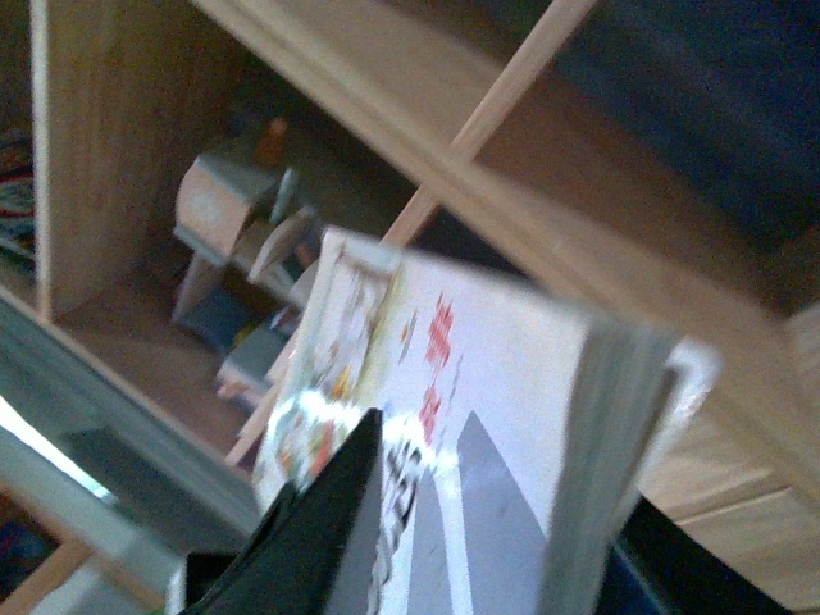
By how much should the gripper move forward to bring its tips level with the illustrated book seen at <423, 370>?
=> Something like 1.0 in.
